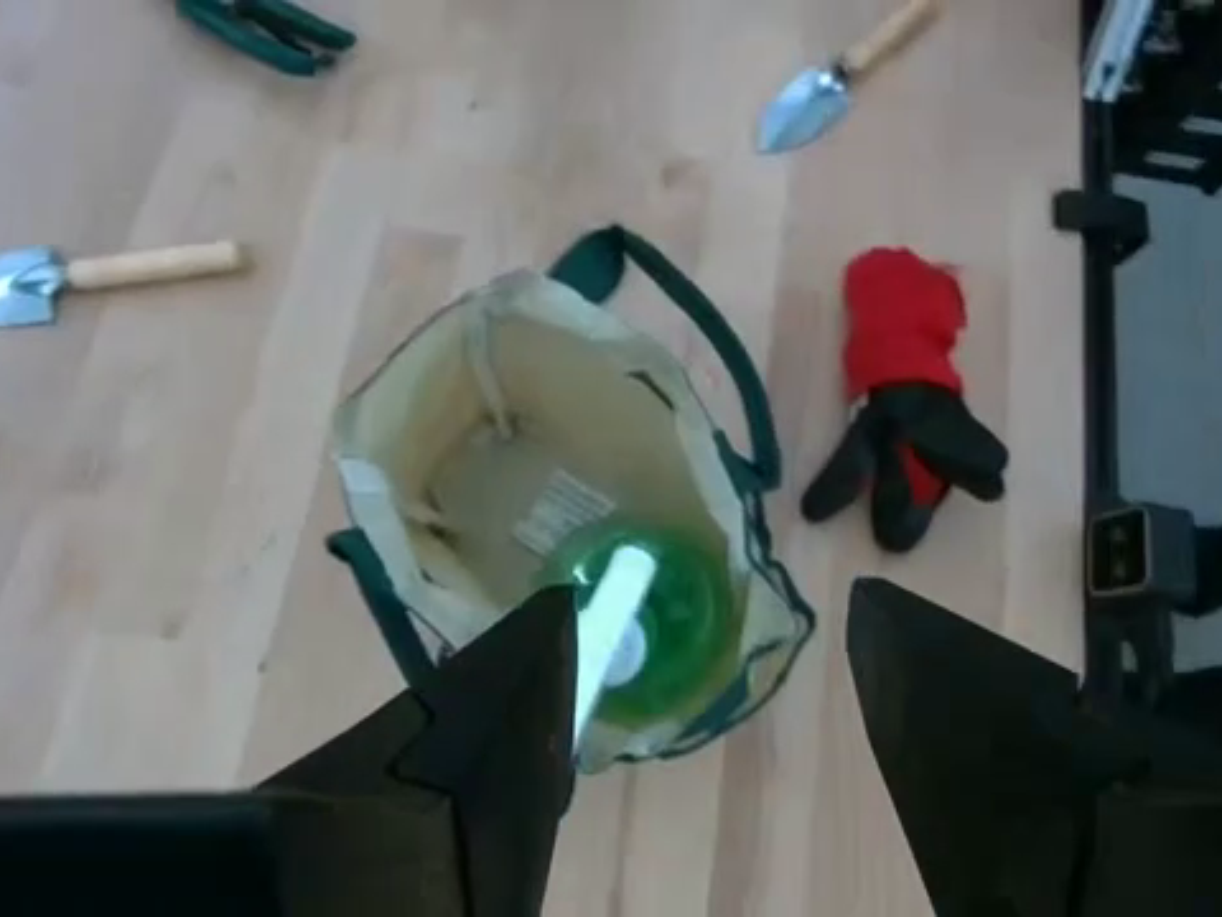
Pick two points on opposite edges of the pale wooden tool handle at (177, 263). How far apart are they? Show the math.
Physical size ≈ 9.8 cm
Edges: (67, 277), (244, 255)
Size in pixels = √((244 - 67)² + (277 - 255)²) = 178 px
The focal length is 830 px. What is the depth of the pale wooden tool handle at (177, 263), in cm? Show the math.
Distance from the camera = focal length · physical size / size in pixels = 830 · 9.8 / 178 = 45.7 cm
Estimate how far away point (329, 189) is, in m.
0.493
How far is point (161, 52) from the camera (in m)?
0.514
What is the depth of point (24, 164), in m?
0.486
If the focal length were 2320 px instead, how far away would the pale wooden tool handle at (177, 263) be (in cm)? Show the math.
Distance from the camera = focal length · physical size / size in pixels = 2320 · 9.8 / 178 = 127.7 cm
